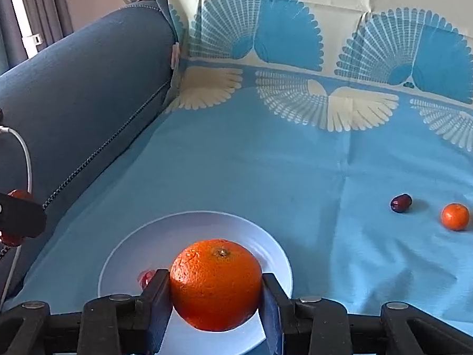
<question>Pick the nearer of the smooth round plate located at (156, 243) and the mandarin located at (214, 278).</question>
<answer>mandarin</answer>
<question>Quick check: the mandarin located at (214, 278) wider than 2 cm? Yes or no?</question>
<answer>yes</answer>
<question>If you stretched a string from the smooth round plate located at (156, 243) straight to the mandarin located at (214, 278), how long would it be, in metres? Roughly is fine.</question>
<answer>0.33</answer>
